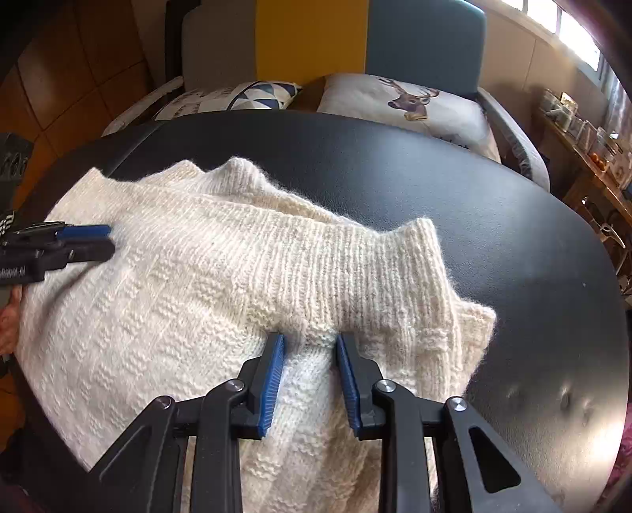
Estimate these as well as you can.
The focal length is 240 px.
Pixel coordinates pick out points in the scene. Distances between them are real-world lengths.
<question>Measure the straight-line distance from pixel x=129, y=186 to pixel x=352, y=328. Reply in plain English.</question>
<answer>The estimated distance from pixel x=352, y=328 to pixel x=129, y=186 is 26.6 cm.</answer>
<question>Compute the norm of the vector from pixel x=219, y=184 to the black table at x=513, y=236. Reply in plain English.</question>
<answer>A string stretched from pixel x=219, y=184 to the black table at x=513, y=236 would measure 29.7 cm.</answer>
<question>From where this photo was taken, how far away is the black table at x=513, y=236? Reply in plain English.</question>
<answer>The black table at x=513, y=236 has a depth from the camera of 18.5 cm.</answer>
<question>Straight-line distance, pixel x=164, y=355 to the cream sweater at x=197, y=276? Reply in plain English.</question>
<answer>In the real scene, pixel x=164, y=355 and the cream sweater at x=197, y=276 are separated by 5.2 cm, point to point.</answer>
<question>Along the camera's viewing axis, how much farther is the cream sweater at x=197, y=276 than pixel x=353, y=355? Reply in plain English.</question>
<answer>Behind pixel x=353, y=355, at a greater camera distance, sits the cream sweater at x=197, y=276, by 3.9 cm.</answer>
<question>Where along the depth axis is pixel x=164, y=355, counting from the camera? Reply in plain English.</question>
<answer>From where the picture was taken, pixel x=164, y=355 is about 11.2 cm away.</answer>
<question>depth check: pixel x=418, y=150 vs pixel x=219, y=184, which is farther
Reply in plain English.</question>
<answer>Looking at pixel x=418, y=150 and pixel x=219, y=184, the one further back is pixel x=418, y=150.</answer>
